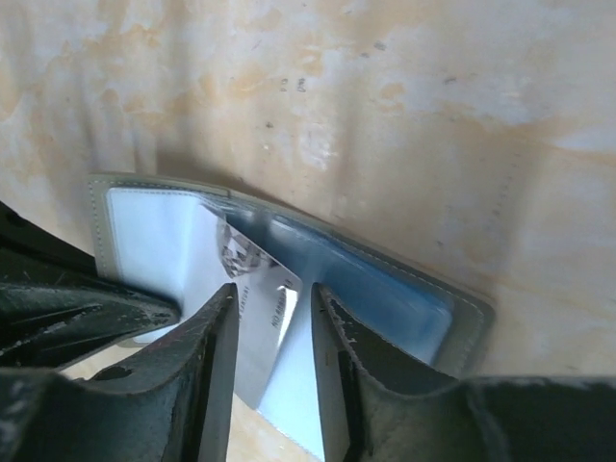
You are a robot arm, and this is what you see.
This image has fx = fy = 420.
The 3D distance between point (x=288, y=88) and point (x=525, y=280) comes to 9.3 centimeters.
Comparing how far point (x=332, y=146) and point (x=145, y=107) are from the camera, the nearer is point (x=332, y=146).
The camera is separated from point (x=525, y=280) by 11.9 centimeters.
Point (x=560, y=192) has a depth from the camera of 10.7 centimeters.
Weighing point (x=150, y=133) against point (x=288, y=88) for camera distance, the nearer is point (x=288, y=88).
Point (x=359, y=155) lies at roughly 13.3 centimeters from the camera.
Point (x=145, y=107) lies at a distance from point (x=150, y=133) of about 1.1 centimeters.
